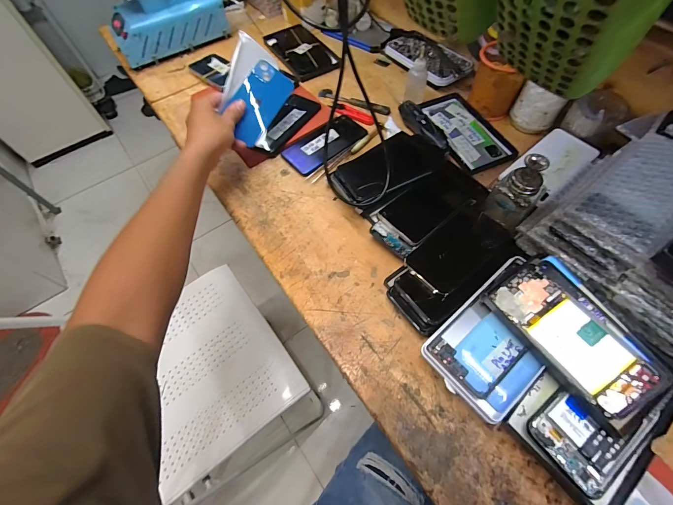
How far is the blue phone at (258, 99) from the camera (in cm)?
51.3
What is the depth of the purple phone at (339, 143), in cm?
56.9
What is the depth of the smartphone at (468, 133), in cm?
57.0
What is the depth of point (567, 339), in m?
0.335
